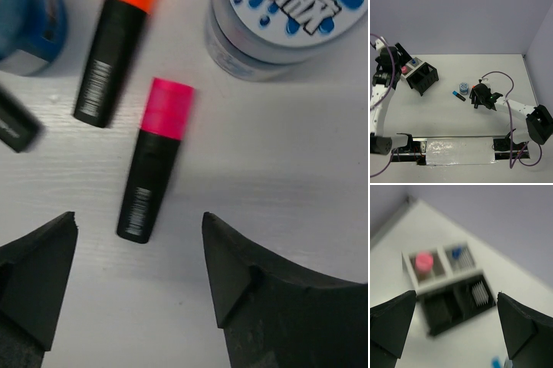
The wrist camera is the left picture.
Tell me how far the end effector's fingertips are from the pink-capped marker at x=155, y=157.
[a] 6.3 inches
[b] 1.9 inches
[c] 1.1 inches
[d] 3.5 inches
[b]

